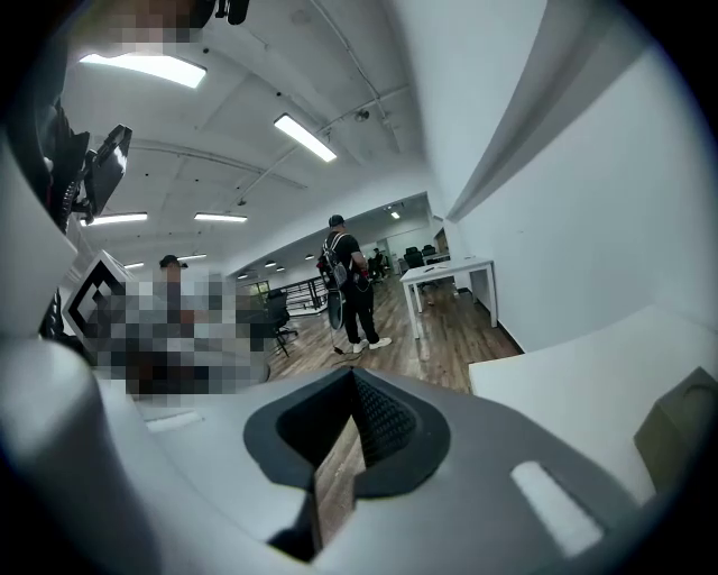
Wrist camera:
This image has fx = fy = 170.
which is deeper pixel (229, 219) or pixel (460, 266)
pixel (229, 219)
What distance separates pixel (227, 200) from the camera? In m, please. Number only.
3.81
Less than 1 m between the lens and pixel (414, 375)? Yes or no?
No
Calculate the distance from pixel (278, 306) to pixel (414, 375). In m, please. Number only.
2.83
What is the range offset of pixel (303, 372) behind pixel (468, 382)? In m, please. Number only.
0.88
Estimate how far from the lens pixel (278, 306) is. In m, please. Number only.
3.28
